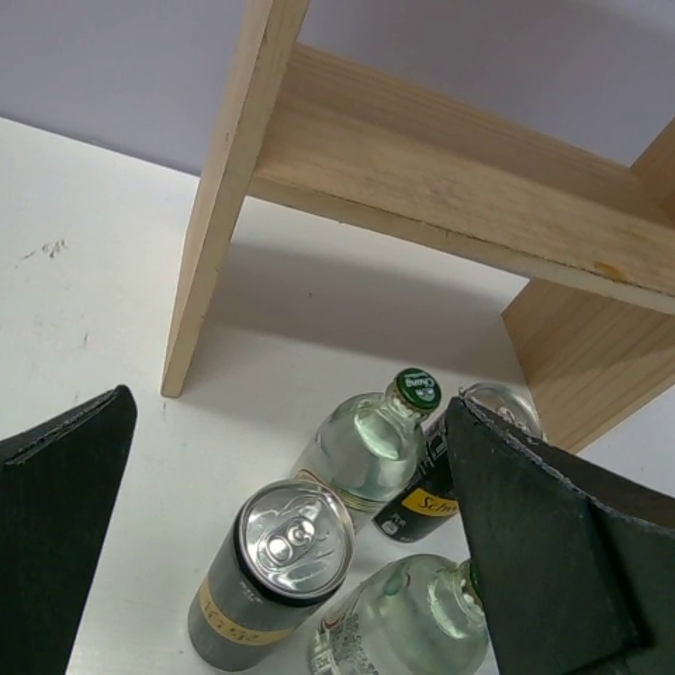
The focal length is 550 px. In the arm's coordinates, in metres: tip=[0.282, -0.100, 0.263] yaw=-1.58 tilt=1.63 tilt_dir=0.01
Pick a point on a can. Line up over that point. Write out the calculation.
Can: pixel (286, 554)
Where the gripper would land: (144, 646)
Error right in the image ≈ 0.038 m
Error up in the image ≈ 0.006 m
Image right, in the arm's axes = (cos(yaw), sin(yaw)) = (cos(-1.58), sin(-1.58)) = (-0.009, -1.000)
Image up, in the arm's axes = (-sin(yaw), cos(yaw)) = (1.000, -0.009)
Move = error right · image right + error up · image up = 0.038 · (-0.009, -1.000) + 0.006 · (1.000, -0.009) = (0.006, -0.038) m
Goal = tip + move = (0.282, -0.100) + (0.006, -0.038) = (0.288, -0.138) m
Length of the move = √(0.006² + (-0.038)²) = 0.038 m
Already lined up (within 0.02 m)? 0.038 ≥ 0.02, so no
